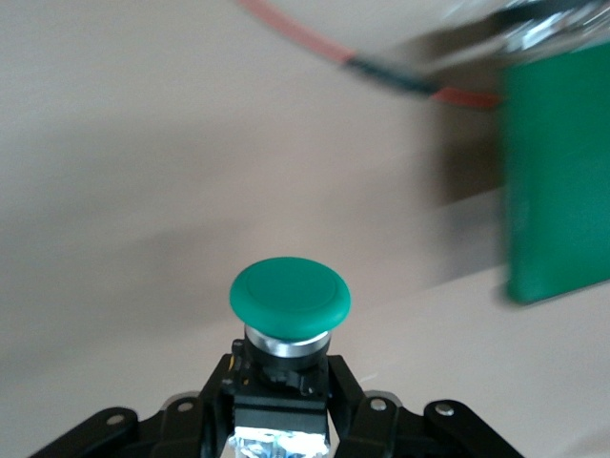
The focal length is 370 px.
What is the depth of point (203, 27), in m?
0.202
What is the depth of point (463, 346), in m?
0.349
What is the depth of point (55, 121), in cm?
21.0
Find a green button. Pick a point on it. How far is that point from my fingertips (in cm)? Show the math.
Where the fingertips would meet: at (284, 372), depth ≈ 16.4 cm
Green button: at (289, 298), depth ≈ 11.5 cm
Ahead = object depth - fingertip depth = 11.5 - 16.4 = -4.9 cm
Right of the fingertips ≈ 0.5 cm
Down from the fingertips ≈ -4.2 cm
Total distance = √(ahead² + right² + down²) = √((-4.9)² + 0.5² + (-4.2)²) = 6.5 cm
